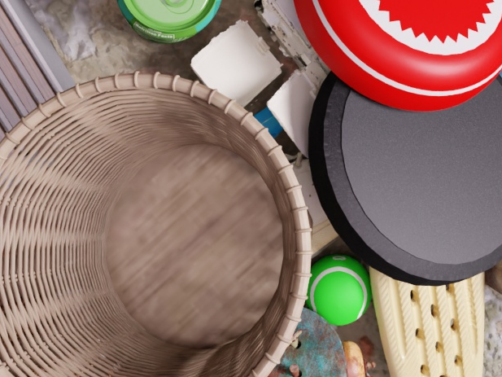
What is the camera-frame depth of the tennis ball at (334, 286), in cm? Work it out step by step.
Edge pixels: (338, 254), (338, 326)
Real size across the view ≈ 6.8 cm
Size in pixels = 326 - 254 = 72 px
Focal length ≈ 750 px
Distance from the camera = focal length · real size / size in pixels = 750 · 6.8 / 72 = 70.8 cm
